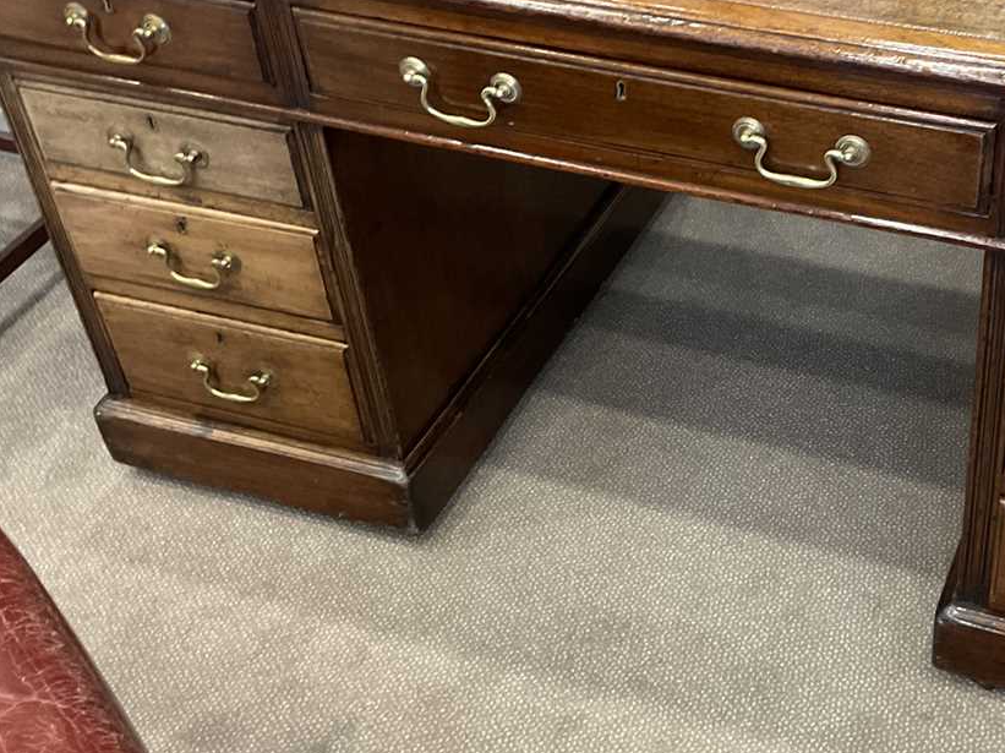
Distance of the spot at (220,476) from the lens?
Approximately 2.77 m.
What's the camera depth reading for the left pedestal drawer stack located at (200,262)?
Approximately 2.53 m.
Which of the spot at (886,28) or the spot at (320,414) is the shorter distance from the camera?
The spot at (886,28).
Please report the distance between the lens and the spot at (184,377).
Approximately 2.68 m.
